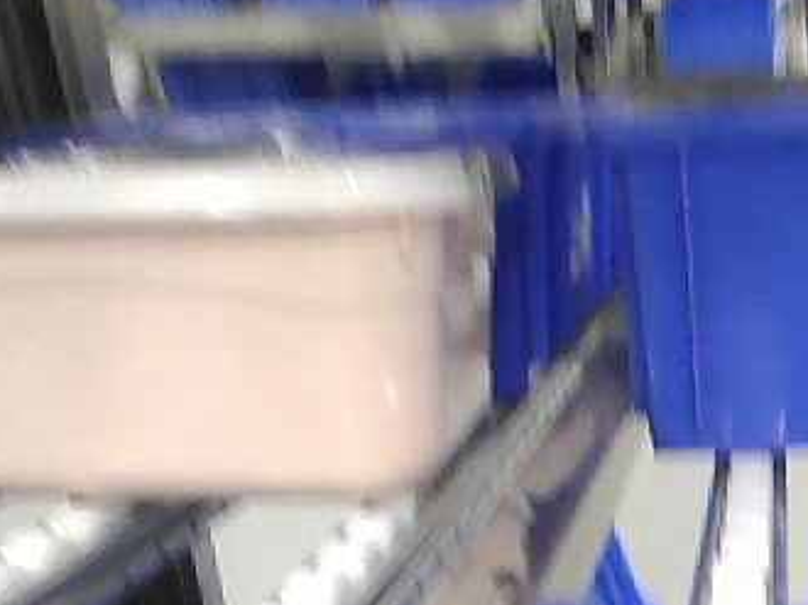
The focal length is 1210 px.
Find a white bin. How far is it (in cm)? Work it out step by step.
Location: (202, 324)
Opposite edges: (140, 163), (147, 494)
Apparent size = √((147 − 140)² + (494 − 163)²) = 331 px
Real size ≈ 15.4 cm
Distance from the camera = focal length × real size ÷ apparent size = 1210 × 15.4 ÷ 331 = 56.3 cm
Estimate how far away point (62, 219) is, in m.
0.52
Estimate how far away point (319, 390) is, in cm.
53.4
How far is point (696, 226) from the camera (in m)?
0.58
